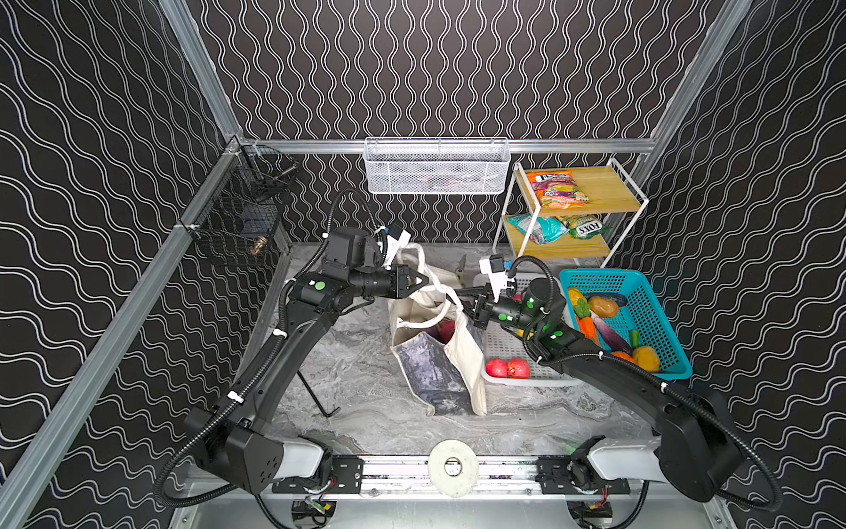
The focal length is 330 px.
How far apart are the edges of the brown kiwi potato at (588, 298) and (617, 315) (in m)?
0.094
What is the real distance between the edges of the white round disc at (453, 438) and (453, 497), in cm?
12.1
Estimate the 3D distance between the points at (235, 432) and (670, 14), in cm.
114.0
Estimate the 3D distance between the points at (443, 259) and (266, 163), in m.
0.644
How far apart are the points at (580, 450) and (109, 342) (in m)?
0.890
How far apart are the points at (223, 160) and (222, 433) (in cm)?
76.3
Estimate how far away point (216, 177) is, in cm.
83.1
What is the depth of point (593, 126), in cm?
93.2
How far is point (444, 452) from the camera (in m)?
0.791
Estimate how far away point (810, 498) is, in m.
0.559
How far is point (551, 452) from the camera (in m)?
0.797
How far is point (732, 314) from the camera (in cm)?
70.4
